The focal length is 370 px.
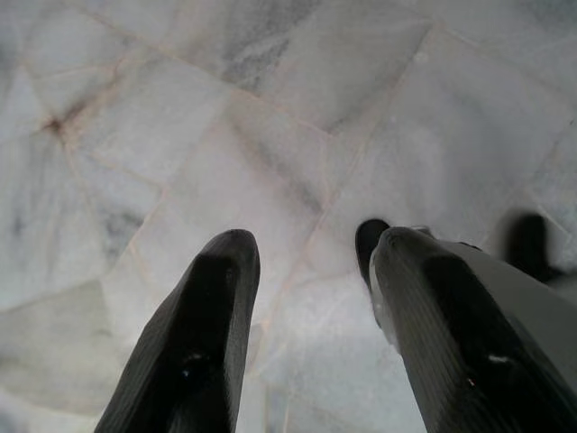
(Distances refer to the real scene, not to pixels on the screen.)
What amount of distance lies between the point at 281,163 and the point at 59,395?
0.658 m

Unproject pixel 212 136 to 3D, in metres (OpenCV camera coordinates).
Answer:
(-0.147, -0.150, 0.689)

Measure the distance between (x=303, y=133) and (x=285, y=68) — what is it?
4.89 inches

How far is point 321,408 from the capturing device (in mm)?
670

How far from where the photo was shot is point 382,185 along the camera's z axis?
2.131 ft

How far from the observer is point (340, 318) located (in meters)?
0.661

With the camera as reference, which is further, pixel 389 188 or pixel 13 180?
pixel 13 180

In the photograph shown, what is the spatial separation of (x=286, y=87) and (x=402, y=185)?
27.4 cm

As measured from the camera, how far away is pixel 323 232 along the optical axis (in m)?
0.663

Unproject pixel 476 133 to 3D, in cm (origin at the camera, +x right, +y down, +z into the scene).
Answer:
(32.2, -14.4, 63.2)

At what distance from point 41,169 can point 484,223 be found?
2.800 ft

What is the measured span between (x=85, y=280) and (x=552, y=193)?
0.883m

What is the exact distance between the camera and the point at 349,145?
65.5 cm

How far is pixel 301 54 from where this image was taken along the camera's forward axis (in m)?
0.664

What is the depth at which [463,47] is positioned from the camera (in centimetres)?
63.0

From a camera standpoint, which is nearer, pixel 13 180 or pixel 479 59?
pixel 479 59

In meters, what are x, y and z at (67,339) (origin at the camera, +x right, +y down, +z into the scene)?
(-0.455, 0.251, 0.745)

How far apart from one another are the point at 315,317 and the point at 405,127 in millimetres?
373

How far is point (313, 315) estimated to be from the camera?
2.188 ft

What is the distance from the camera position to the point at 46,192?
29.10 inches

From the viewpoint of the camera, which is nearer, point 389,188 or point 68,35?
point 389,188
